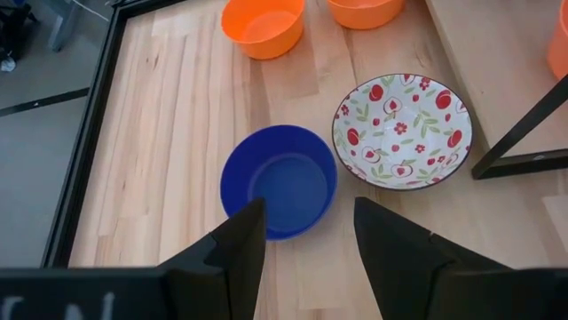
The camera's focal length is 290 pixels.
the blue bowl at (280, 170) horizontal side vs hand = left
jaw alignment to the thin black bar at (537, 116) = 14.7 centimetres to the right / 2.2 centimetres up
tool tip to the patterned bowl at (403, 132) along axis = 20.0 centimetres
horizontal and vertical fingertip correction for the orange bowl at (358, 13) = 7.8 centimetres to the right / 10.8 centimetres up
the patterned bowl at (403, 132) L/R of the gripper = right
end effector approach distance the thin black bar at (537, 116) = 8.1 centimetres
axial distance tip to the blue bowl at (280, 170) = 21.3 centimetres
